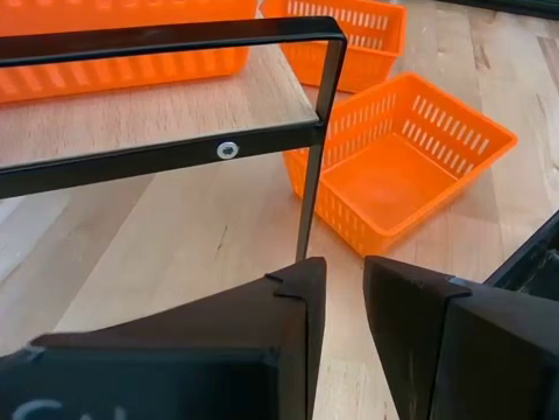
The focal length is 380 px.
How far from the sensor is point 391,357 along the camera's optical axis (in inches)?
3.39

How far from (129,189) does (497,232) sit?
30.3 centimetres

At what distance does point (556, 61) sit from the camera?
1.578 ft

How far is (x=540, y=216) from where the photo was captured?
12.08 inches

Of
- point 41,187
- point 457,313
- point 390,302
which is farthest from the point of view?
point 41,187

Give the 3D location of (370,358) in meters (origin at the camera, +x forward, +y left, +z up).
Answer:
(0.232, -0.058, -0.093)

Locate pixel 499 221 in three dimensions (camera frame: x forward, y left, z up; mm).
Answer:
(303, -185, -9)

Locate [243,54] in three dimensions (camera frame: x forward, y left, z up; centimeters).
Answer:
(14.7, 1.3, 6.0)

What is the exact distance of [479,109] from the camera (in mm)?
404

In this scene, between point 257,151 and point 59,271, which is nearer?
point 257,151

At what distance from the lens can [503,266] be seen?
0.772 feet

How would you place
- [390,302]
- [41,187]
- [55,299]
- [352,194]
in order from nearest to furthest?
[390,302] → [41,187] → [55,299] → [352,194]

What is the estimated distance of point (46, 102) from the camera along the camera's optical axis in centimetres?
13.9

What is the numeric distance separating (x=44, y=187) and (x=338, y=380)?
18.2 centimetres

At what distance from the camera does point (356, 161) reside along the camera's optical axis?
34.1 centimetres

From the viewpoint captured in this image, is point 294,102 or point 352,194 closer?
point 294,102

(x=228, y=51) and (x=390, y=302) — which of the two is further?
(x=228, y=51)

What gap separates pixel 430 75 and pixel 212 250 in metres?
0.343

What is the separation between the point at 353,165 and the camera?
0.337m

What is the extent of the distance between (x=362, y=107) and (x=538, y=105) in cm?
25.0

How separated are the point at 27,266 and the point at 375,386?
0.787 feet

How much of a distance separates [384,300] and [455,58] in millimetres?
485

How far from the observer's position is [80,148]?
126 millimetres
